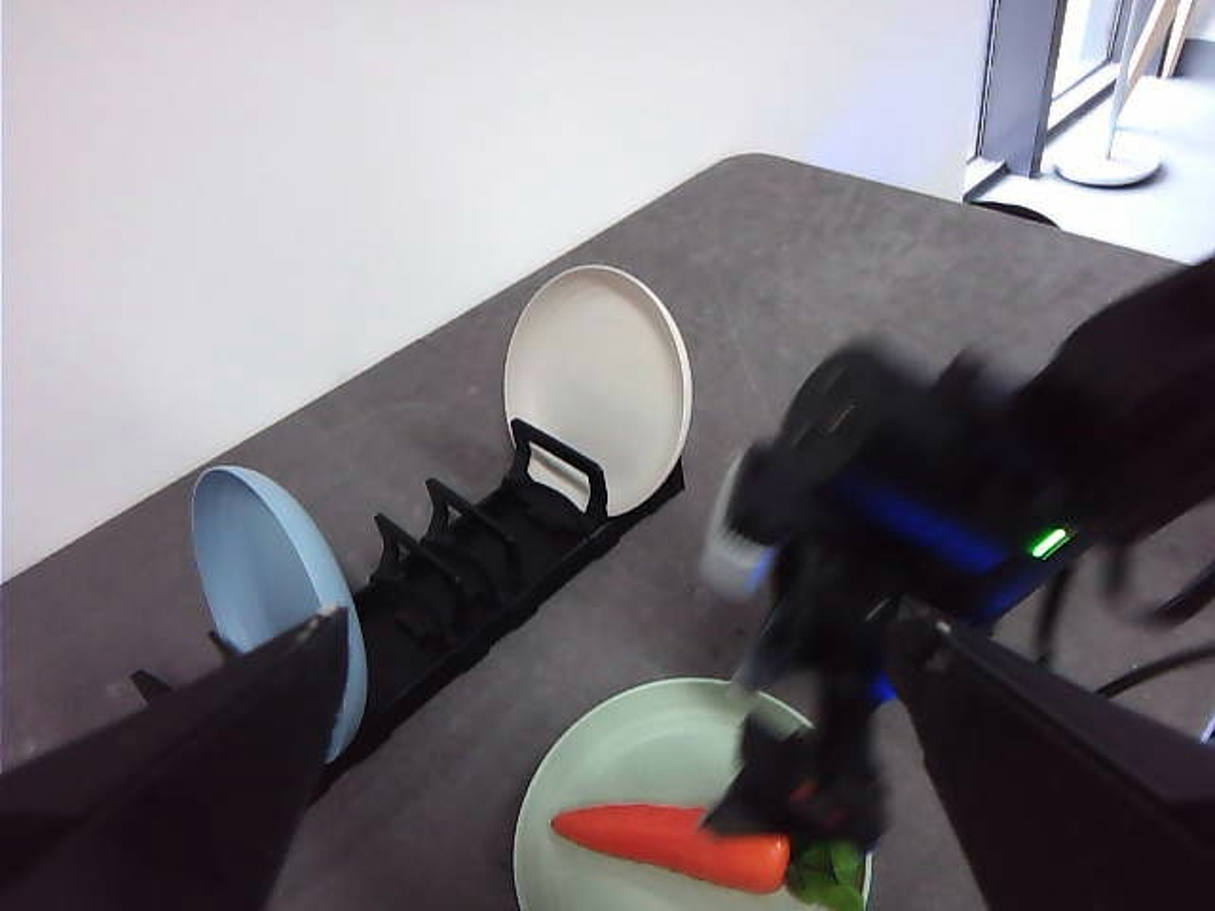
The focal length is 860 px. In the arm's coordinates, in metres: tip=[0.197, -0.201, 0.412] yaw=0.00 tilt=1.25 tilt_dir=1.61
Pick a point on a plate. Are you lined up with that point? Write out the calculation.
Plate: pixel (610, 762)
Spot straight below the gripper: below the image
Gap right in the image ≈ -0.062 m
Gap up in the image ≈ 0.220 m
Image right, in the arm's axes = (cos(yaw), sin(yaw)) = (cos(0.00), sin(0.00)) = (1.000, 0.000)
Image up, in the arm's axes = (-sin(yaw), cos(yaw)) = (0.000, 1.000)
Move = gap right · image right + gap up · image up = -0.062 · (1.000, 0.000) + 0.220 · (0.000, 1.000) = (-0.062, 0.220) m
Target = tip + move = (0.197, -0.201) + (-0.062, 0.220) = (0.135, 0.019) m
Distance to move = √((-0.062)² + 0.220²) = 0.229 m
Lined up (within 0.02 m)? 0.229 ≥ 0.02, so no
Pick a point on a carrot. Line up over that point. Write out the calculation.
Carrot: pixel (663, 847)
Spot straight below the gripper: below the image
Gap right in the image ≈ -0.029 m
Gap up in the image ≈ 0.156 m
Image right, in the arm's axes = (cos(yaw), sin(yaw)) = (cos(0.00), sin(0.00)) = (1.000, 0.000)
Image up, in the arm's axes = (-sin(yaw), cos(yaw)) = (0.000, 1.000)
Move = gap right · image right + gap up · image up = -0.029 · (1.000, 0.000) + 0.156 · (0.000, 1.000) = (-0.029, 0.156) m
Target = tip + move = (0.197, -0.201) + (-0.029, 0.156) = (0.168, -0.045) m
Distance to move = √((-0.029)² + 0.156²) = 0.159 m
Already lined up (within 0.02 m)? 0.159 ≥ 0.02, so no
